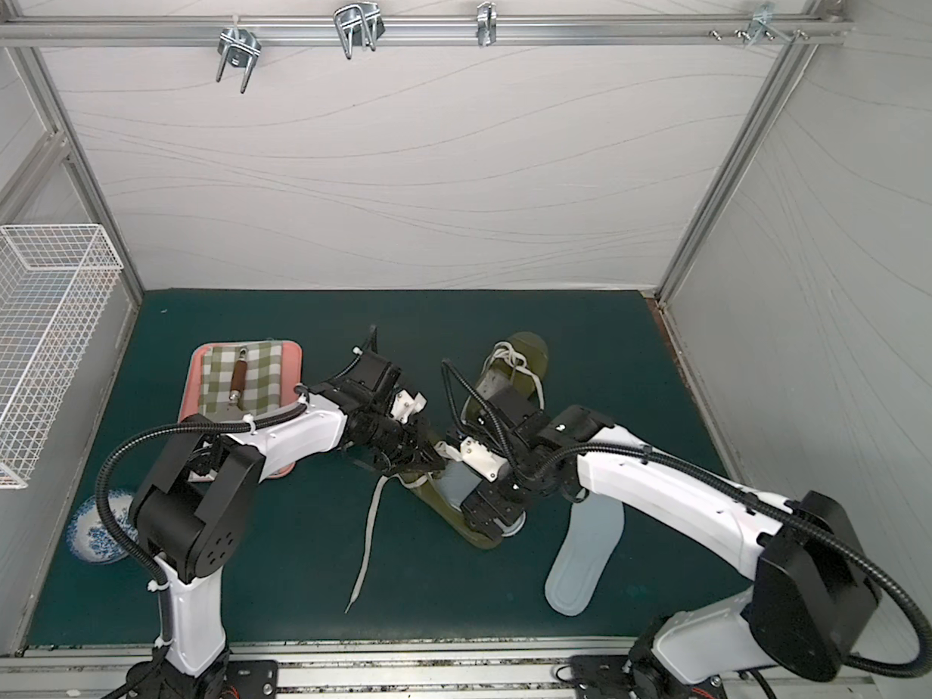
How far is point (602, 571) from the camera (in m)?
0.846
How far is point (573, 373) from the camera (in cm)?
105.9
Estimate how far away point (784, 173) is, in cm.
92.6
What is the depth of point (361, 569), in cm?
85.1
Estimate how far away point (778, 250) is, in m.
0.932
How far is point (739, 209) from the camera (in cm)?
103.3
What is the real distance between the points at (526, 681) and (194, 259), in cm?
97.6
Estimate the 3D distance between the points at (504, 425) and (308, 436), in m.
0.241
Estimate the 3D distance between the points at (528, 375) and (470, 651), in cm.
47.9
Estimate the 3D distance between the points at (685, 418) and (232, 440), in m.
0.898
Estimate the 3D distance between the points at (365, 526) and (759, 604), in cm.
56.1
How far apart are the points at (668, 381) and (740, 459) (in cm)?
18.6
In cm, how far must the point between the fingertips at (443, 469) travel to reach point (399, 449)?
10.8
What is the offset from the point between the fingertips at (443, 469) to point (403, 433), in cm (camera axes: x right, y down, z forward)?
-6.6, -6.7, -6.0
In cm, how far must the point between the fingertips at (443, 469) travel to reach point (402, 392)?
13.9
